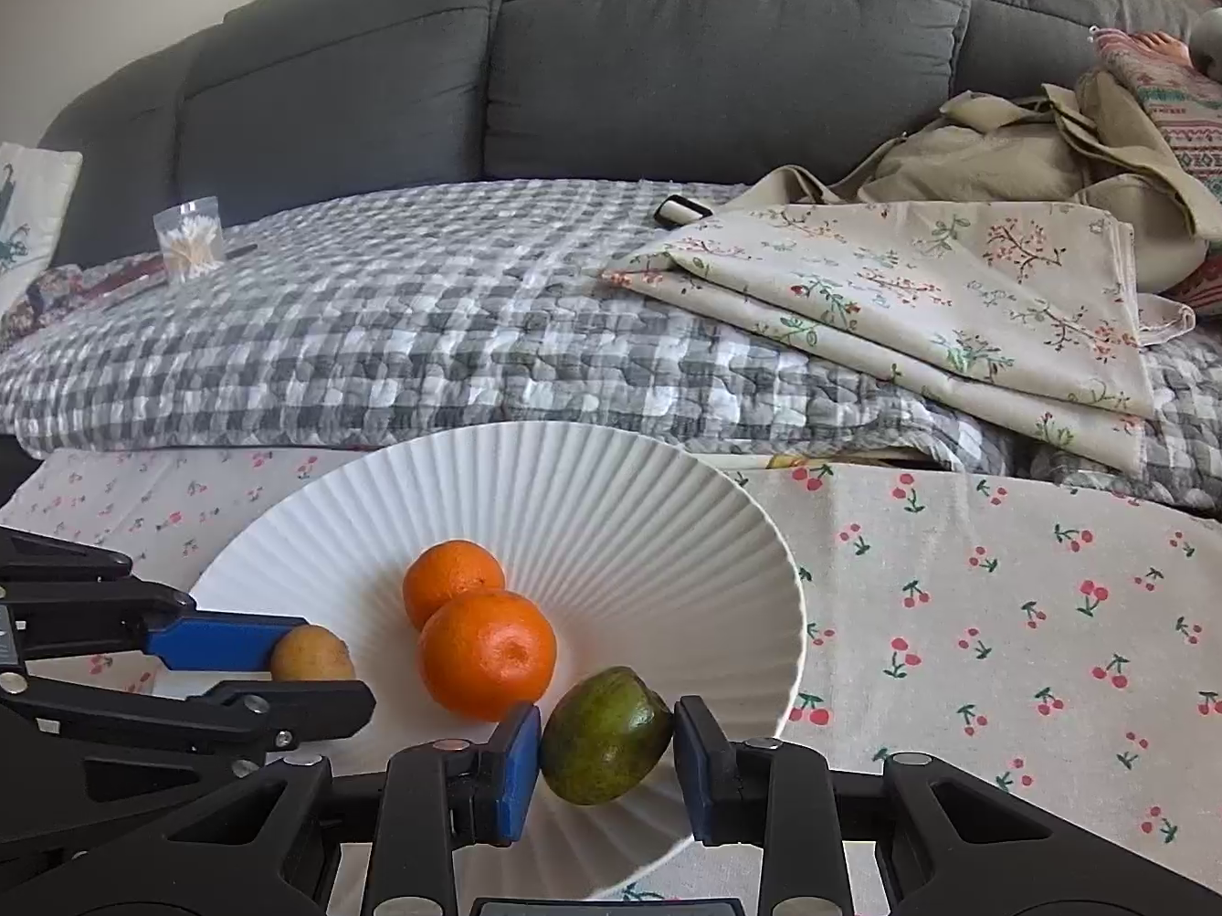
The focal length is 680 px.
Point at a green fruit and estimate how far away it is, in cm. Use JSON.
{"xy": [610, 729], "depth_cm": 13.0}
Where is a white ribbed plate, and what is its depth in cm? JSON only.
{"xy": [651, 564], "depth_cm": 24.0}
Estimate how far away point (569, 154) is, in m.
0.700
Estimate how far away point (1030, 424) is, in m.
0.273
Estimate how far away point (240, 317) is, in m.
0.404
